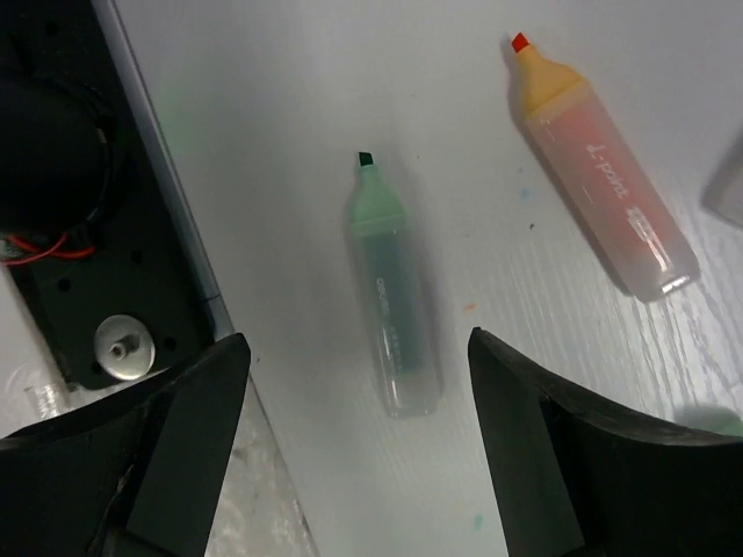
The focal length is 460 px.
Give the lateral move that would center the gripper on the green highlighter @ <380, 232>.
0.008 m to the right
What is the remaining forward travel for the fingers to reach the green highlighter @ <380, 232>?
a. 0.028 m b. 0.050 m
b
